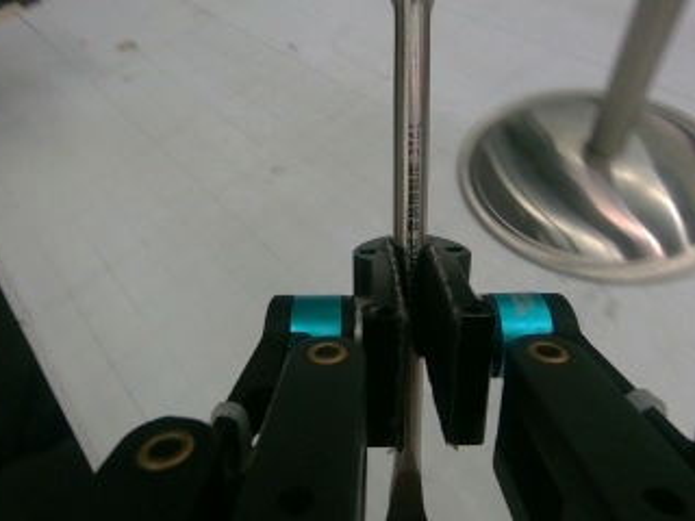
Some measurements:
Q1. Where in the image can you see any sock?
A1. Sock not visible.

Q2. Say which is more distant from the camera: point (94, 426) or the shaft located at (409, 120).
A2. Point (94, 426).

